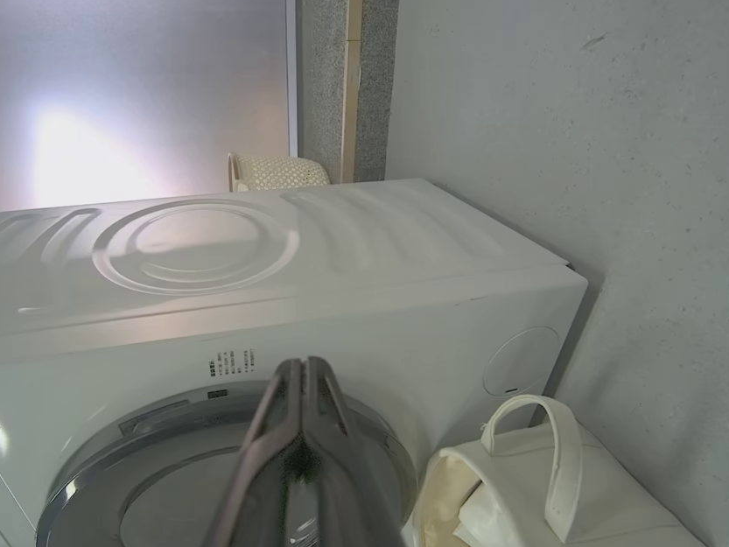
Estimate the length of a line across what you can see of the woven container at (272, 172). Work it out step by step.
Actual span ~ 21.6 cm
Opposite edges: (228, 172), (326, 172)
Span in the image = 326 - 228 = 98 px
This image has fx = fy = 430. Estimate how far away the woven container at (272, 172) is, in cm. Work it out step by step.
Depth = focal length * actual span / span in the image = 430 * 21.6 / 98 = 94.8 cm
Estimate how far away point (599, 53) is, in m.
0.457
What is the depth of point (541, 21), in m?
0.518
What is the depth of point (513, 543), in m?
0.391
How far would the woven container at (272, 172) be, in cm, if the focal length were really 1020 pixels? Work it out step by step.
Depth = focal length * actual span / span in the image = 1020 * 21.6 / 98 = 224.8 cm
